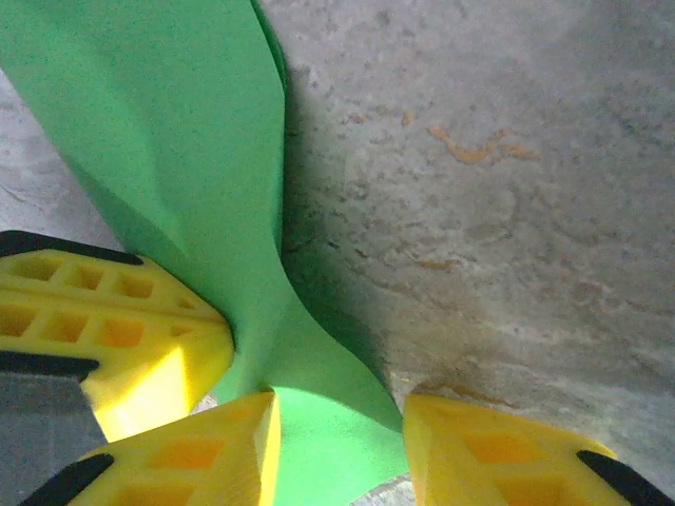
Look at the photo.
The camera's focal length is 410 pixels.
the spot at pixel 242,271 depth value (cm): 10.6
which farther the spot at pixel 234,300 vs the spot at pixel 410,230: spot at pixel 234,300
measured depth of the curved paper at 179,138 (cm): 10.3
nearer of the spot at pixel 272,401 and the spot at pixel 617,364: spot at pixel 617,364
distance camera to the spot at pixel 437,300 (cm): 7.8
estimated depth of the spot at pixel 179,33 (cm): 8.8
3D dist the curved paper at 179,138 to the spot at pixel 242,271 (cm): 3.7
